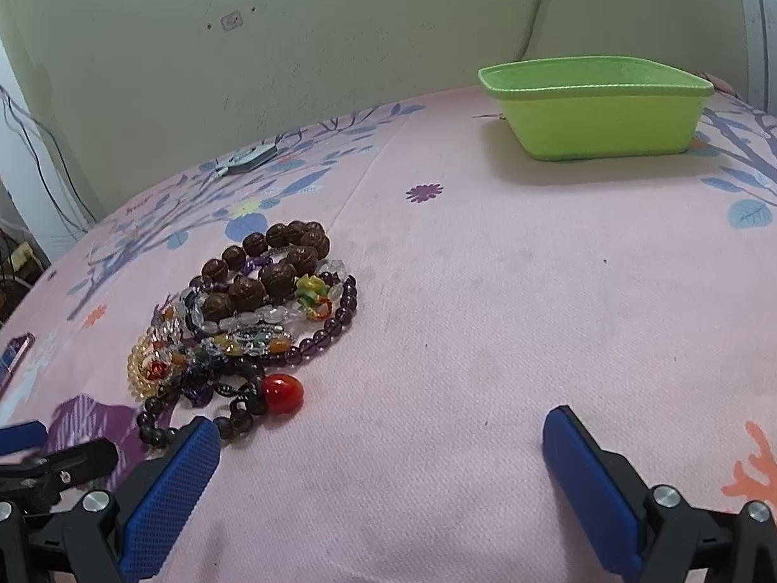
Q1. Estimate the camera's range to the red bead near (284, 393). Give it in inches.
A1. 5.7

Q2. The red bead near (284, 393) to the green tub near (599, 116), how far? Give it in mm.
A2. 241

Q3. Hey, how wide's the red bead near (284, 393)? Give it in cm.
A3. 1.6

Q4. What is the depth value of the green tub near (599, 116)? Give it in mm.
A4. 199

